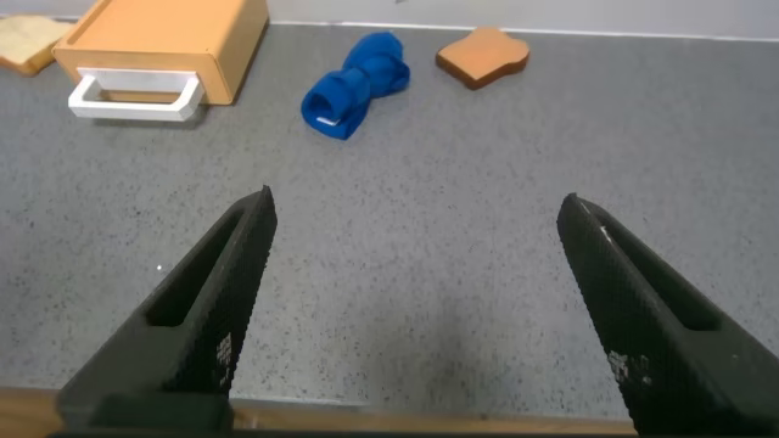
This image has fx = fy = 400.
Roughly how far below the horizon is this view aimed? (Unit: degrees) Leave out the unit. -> 55
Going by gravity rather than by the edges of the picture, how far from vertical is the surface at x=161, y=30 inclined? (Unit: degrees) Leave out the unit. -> 89
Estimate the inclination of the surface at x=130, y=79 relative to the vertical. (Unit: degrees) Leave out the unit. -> 7
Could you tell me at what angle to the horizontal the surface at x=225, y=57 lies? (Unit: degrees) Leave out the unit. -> 90
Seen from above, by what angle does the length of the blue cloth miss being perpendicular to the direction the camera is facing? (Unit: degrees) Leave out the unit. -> 54
